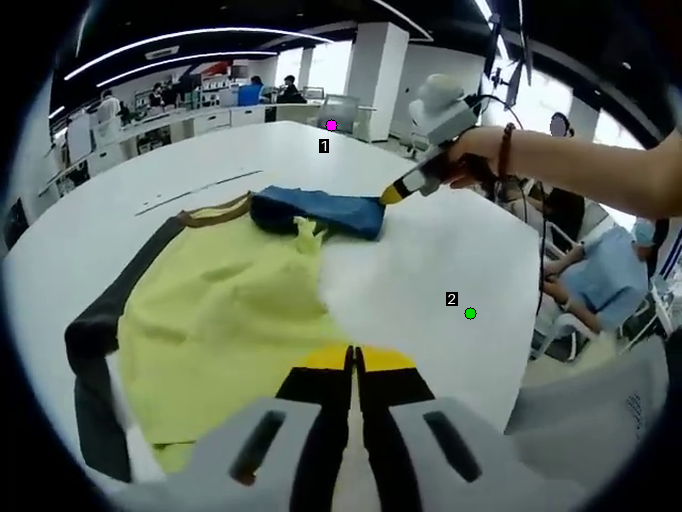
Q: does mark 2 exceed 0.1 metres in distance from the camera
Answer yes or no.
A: Yes
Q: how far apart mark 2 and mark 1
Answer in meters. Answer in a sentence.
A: A straight line from mark 2 to mark 1 would be 2.800 metres long.
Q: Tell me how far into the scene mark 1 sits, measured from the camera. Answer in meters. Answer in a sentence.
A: The range from the camera to mark 1 is 2.471 metres.
